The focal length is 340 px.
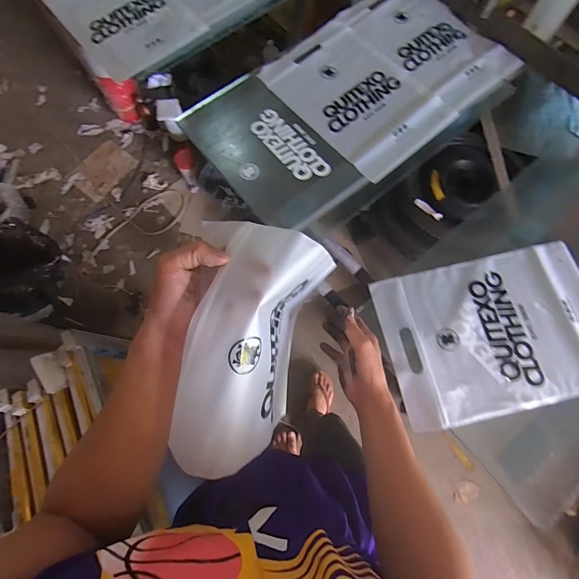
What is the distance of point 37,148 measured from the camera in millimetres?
1656

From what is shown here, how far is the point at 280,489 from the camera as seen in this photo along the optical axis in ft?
1.442

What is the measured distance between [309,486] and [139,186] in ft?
5.318

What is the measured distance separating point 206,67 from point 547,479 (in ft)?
6.096

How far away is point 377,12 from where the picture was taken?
0.768m

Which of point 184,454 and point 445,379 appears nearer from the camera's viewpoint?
point 184,454

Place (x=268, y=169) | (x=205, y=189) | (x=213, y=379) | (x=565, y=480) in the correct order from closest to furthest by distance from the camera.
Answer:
(x=213, y=379) < (x=565, y=480) < (x=268, y=169) < (x=205, y=189)

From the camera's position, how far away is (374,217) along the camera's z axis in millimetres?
1416

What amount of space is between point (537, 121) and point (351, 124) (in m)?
0.785

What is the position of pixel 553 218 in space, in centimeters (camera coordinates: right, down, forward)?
(48.3, -12.9, 61.8)

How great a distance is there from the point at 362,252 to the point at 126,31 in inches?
44.38

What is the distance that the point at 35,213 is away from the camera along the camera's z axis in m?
1.627

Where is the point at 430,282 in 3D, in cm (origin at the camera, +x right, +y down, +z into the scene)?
(24.6, -1.2, 59.2)

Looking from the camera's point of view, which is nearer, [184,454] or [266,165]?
[184,454]

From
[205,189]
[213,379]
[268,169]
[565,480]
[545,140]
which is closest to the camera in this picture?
[213,379]

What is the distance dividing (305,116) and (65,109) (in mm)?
1650

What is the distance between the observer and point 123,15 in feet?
2.576

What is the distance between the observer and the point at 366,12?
2.521 feet

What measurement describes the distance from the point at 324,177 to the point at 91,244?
135.3 cm

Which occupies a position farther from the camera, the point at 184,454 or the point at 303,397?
the point at 303,397

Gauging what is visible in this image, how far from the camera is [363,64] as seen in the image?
73.2 cm

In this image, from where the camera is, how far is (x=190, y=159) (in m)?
1.492

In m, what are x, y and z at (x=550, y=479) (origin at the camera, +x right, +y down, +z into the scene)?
(0.389, 0.284, 0.505)
